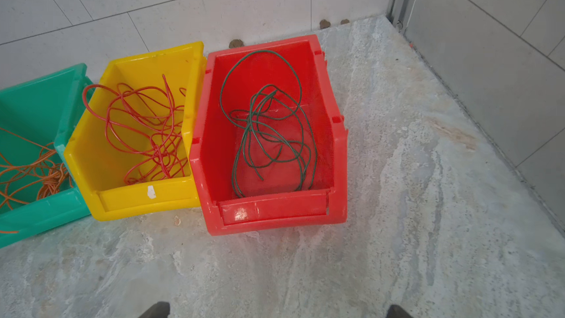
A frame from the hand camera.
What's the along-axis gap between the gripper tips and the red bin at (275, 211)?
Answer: 10.0 cm
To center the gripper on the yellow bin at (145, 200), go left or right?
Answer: left
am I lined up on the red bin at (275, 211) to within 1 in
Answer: yep
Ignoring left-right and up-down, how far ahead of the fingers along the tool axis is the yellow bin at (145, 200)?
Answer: 12.6 cm
